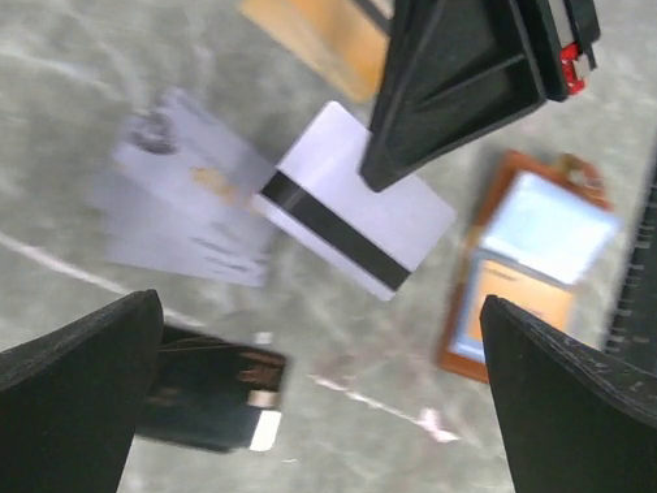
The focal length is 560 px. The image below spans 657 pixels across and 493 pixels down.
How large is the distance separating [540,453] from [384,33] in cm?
32.0

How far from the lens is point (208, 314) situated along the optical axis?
0.313 m

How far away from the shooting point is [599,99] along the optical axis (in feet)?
1.483

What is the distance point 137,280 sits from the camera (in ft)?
0.981

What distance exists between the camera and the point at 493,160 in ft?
1.319

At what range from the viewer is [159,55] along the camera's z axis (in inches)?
12.27

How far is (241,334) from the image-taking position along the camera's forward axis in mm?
319

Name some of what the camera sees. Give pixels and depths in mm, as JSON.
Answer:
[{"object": "striped card", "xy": [351, 216], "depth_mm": 241}]

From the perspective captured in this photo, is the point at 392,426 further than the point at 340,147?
Yes

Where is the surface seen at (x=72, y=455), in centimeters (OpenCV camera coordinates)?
(-4.7, 3.8, 10.3)

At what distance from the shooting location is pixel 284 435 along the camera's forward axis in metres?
0.326

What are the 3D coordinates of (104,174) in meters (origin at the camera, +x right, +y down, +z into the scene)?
(-0.116, -0.037, 0.295)

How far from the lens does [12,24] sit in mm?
283

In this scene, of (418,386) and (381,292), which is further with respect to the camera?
(418,386)

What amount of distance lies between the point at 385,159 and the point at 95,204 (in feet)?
0.516

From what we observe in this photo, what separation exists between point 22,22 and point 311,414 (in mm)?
262

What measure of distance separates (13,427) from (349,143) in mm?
171

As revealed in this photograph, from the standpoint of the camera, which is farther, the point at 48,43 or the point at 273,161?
the point at 273,161
